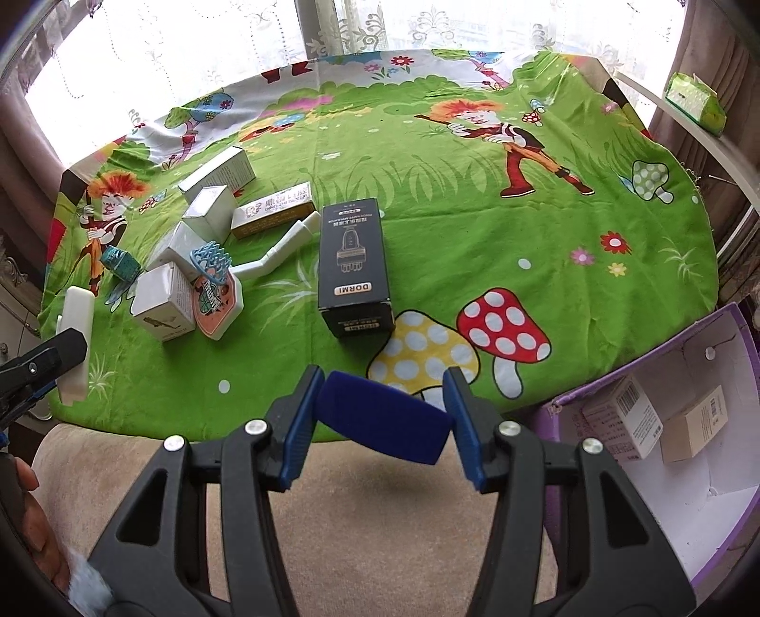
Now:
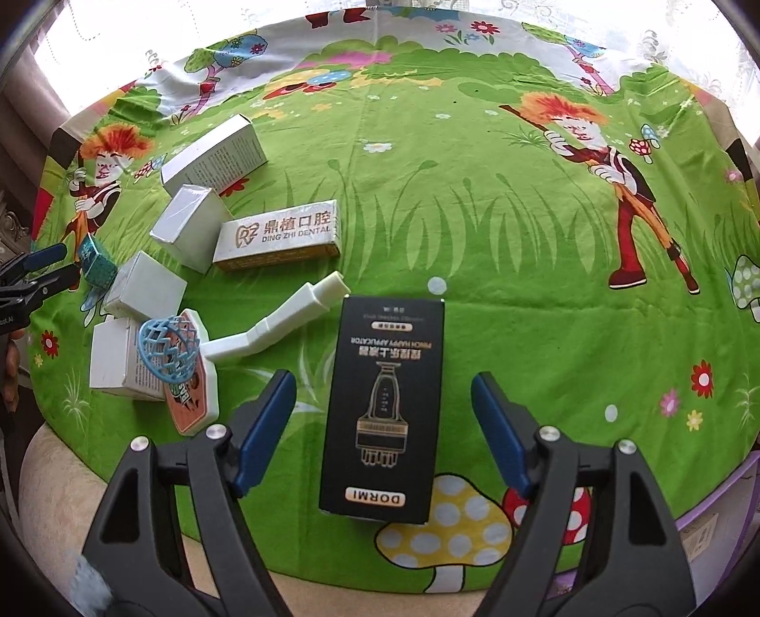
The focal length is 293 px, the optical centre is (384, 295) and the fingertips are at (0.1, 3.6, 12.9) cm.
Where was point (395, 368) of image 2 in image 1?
[354, 227]
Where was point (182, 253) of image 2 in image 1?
[209, 226]
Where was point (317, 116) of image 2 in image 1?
[285, 146]
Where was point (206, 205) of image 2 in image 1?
[224, 195]
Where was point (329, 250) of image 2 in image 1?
[309, 207]
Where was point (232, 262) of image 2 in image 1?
[244, 228]
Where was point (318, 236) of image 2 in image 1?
[301, 199]
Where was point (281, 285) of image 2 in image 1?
[280, 235]
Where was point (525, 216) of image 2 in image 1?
[433, 172]
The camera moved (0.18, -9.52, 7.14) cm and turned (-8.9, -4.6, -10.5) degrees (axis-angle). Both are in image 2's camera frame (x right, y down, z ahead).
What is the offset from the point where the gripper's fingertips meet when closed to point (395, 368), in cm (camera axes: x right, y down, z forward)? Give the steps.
Same point in image 1: (354, 227)
Lens distortion: small
Corrected for the turn = (354, 227) rotated by (8.9, 4.6, 10.5) degrees = (394, 175)
Shift in y = 175 - 368 = -193 px
Pixels from centre = 175 - 295 = -120 px
Depth = (focal length × move down - pixels from centre × move ahead) / shift = (293 × (-9.52) - (-120) × 7.14) / (-193) = (-2789.36 - (-856.8)) / (-193) = -1932.56 / (-193) = 10.0 cm
Right of the camera = (x - centre x) × depth / focal length = (395 - 384) × 10.0 / 293 = 0.4 cm
Down from the camera = (y - centre y) × depth / focal length = (368 - 295) × 10.0 / 293 = 2.5 cm
Offset = (right, down, depth) - fingertips = (0.4, 2.5, 10.0) - (0.1, 3.6, 12.9) = (0.3, -1.1, -2.9) cm
Is that point where the fingertips would close? no
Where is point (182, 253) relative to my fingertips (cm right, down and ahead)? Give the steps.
Same point in image 1: (209, 226)
Lens distortion: too large to triangulate
Estimated depth ≈ 14.4 cm
Right of the camera ≈ -12.1 cm
Down from the camera ≈ -2.5 cm
Offset = (right, down, depth) - fingertips = (-12.1, -2.5, 14.4) - (0.1, 3.6, 12.9) = (-12.2, -6.1, 1.5) cm
Is that point where the fingertips would close? no
